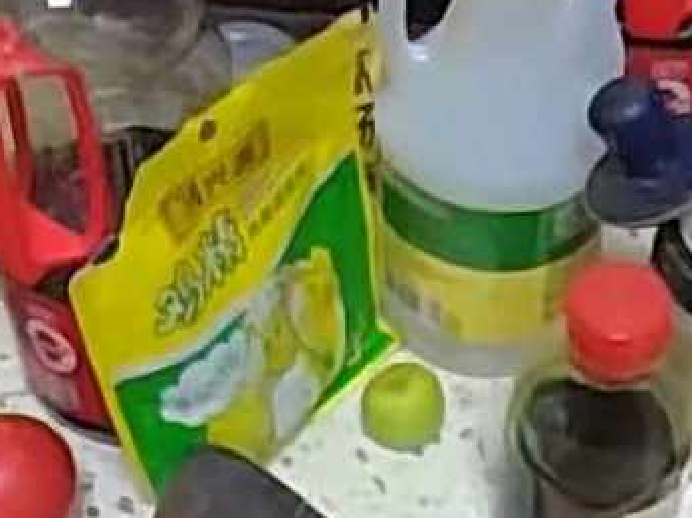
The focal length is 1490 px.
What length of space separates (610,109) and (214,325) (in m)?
0.151

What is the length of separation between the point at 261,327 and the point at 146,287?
0.215 ft

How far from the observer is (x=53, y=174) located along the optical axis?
0.535 meters

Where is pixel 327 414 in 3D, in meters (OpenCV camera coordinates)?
(-0.007, 0.062, 0.596)

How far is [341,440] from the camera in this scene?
0.590 meters

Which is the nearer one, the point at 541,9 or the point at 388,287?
the point at 541,9

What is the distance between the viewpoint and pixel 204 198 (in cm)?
49.3

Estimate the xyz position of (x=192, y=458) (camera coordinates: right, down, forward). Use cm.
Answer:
(-5.5, 7.2, 53.2)

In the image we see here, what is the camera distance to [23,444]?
528mm

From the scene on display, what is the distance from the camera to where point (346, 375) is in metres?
0.607

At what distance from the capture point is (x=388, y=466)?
0.584 meters

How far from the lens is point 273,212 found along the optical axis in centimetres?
52.5

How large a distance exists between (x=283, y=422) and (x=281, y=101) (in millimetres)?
131

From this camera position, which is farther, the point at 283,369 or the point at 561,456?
the point at 283,369

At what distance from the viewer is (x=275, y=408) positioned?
0.558m

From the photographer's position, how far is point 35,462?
1.734ft

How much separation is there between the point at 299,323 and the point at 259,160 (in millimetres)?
78

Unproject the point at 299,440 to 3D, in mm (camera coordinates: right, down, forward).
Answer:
(-18, 72, 588)

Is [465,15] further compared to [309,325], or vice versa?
[309,325]

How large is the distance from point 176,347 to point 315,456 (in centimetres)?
10.7

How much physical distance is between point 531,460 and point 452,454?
79 millimetres
